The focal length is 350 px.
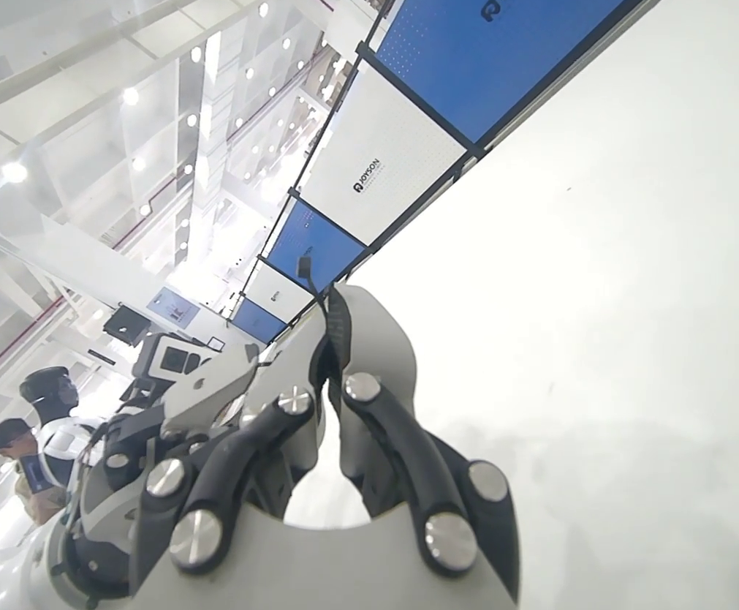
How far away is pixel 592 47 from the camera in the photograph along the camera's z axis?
1870mm

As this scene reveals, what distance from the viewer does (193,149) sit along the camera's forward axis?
7.77 metres

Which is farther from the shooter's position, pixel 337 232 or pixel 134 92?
pixel 134 92

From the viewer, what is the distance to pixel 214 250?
809.1 centimetres

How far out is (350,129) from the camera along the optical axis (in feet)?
8.32

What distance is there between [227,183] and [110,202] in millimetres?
2633

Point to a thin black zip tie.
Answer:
(305, 267)

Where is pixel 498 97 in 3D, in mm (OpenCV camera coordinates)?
(796, -1285, 2167)

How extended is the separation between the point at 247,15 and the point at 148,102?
300.6 centimetres

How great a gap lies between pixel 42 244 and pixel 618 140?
21.056ft

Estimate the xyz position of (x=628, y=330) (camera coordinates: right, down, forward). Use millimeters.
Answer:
(128, 13, 176)

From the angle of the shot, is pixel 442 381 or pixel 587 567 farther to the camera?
pixel 442 381

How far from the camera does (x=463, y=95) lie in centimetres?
219.6

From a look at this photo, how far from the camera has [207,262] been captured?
801.9 centimetres

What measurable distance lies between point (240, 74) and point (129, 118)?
114.25 inches

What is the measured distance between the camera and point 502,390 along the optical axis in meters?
0.22

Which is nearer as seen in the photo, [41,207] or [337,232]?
[337,232]

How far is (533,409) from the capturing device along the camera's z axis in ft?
0.63

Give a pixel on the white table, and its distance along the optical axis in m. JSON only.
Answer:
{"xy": [629, 310], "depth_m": 0.183}
